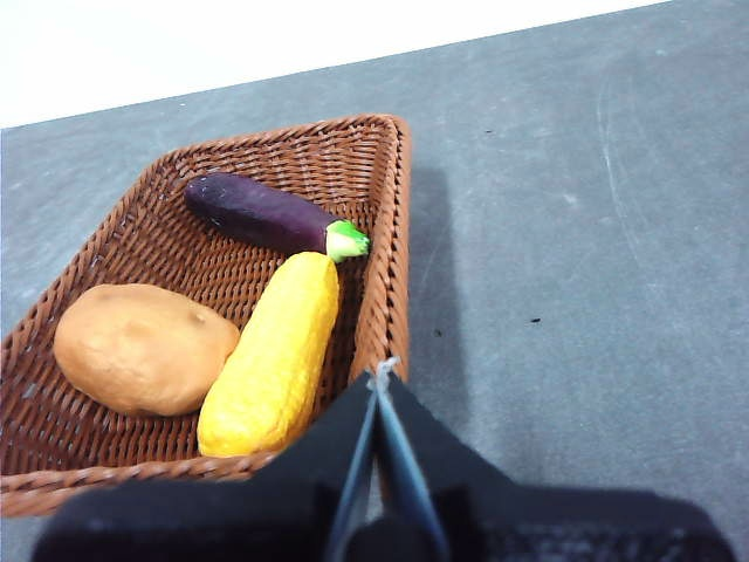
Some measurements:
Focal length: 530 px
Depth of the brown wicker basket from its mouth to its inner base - 2.2 inches
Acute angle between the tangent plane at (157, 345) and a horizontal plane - 36°
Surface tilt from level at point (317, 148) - 73°
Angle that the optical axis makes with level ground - 38°
